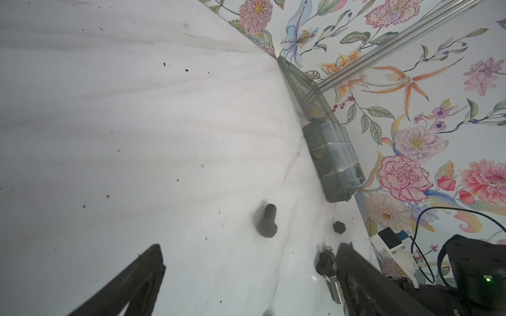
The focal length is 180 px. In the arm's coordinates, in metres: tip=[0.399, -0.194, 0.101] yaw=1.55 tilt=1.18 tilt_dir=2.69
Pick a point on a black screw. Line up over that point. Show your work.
Black screw: pixel (266, 226)
Where the gripper would land: (170, 260)
Error right in the image ≈ 0.107 m
Error up in the image ≈ 0.035 m
Image right, in the arm's axes = (cos(yaw), sin(yaw)) = (cos(1.55), sin(1.55)) = (0.021, 1.000)
Image up, in the arm's axes = (-sin(yaw), cos(yaw)) = (-1.000, 0.021)
Move = error right * image right + error up * image up = 0.107 * (0.021, 1.000) + 0.035 * (-1.000, 0.021) = (-0.033, 0.108) m
Goal = tip + move = (0.399, -0.194) + (-0.033, 0.108) = (0.366, -0.086) m
Distance to move = sqrt((-0.033)^2 + 0.108^2) = 0.113 m
Already lined up (within 0.02 m)? 0.113 >= 0.02, so no
